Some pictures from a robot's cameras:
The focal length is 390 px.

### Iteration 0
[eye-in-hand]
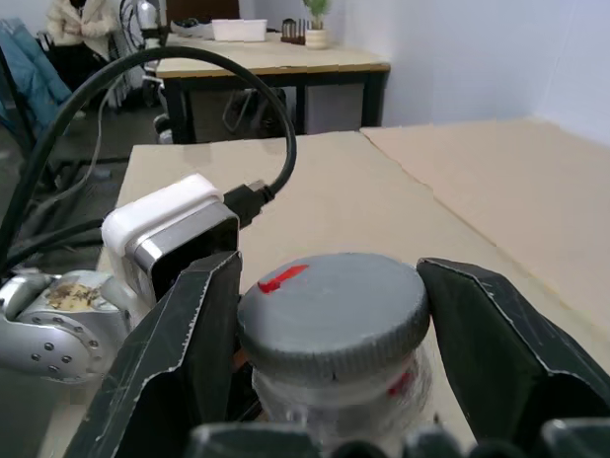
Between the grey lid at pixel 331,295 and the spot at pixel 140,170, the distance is 0.553 metres.
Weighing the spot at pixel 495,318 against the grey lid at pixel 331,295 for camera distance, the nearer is the spot at pixel 495,318.
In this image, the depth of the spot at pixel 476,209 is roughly 0.473 metres.

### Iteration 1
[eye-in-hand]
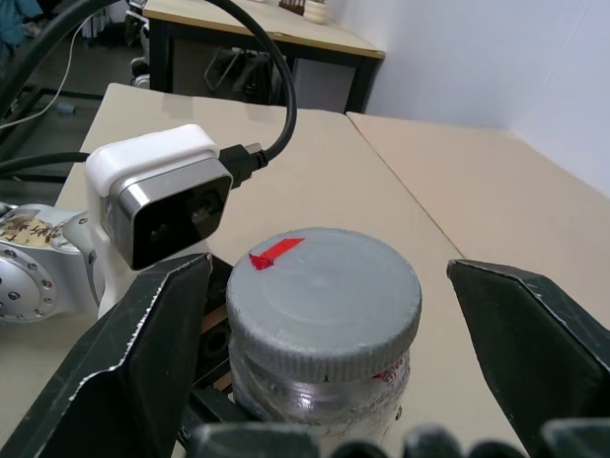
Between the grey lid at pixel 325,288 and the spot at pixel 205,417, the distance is 0.062 metres.
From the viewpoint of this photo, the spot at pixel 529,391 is 0.070 metres away.
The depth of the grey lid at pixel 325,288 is 0.093 metres.
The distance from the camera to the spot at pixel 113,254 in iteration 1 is 0.144 metres.
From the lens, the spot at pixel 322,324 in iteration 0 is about 0.085 metres away.
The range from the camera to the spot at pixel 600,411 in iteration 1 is 0.059 metres.
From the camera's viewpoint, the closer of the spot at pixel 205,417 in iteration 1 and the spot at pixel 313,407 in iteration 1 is the spot at pixel 313,407 in iteration 1.
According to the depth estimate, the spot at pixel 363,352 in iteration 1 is 0.081 metres from the camera.
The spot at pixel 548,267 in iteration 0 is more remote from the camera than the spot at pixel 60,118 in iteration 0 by 0.232 metres.
